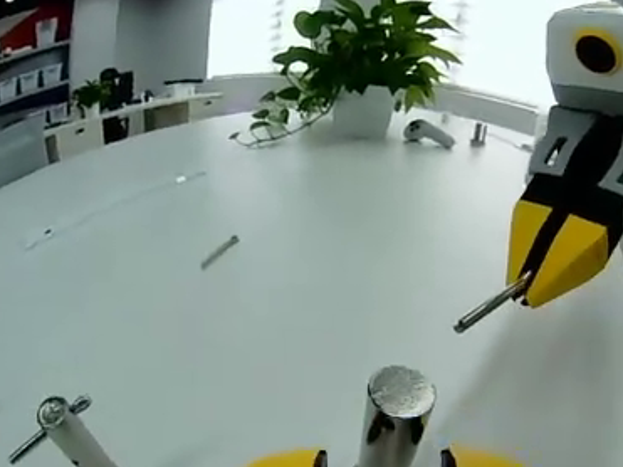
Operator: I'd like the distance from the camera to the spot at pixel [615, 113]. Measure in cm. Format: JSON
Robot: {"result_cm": 13.8}
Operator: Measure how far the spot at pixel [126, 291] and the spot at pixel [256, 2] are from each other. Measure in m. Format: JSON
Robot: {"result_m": 3.728}
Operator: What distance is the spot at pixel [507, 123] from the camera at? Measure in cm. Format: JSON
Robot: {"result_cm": 196.5}
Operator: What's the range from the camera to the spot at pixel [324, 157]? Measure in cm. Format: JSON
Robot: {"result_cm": 61.4}
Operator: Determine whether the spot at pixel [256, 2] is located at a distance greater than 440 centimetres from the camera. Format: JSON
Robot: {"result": false}
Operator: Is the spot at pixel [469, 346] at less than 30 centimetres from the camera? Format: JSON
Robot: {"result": true}
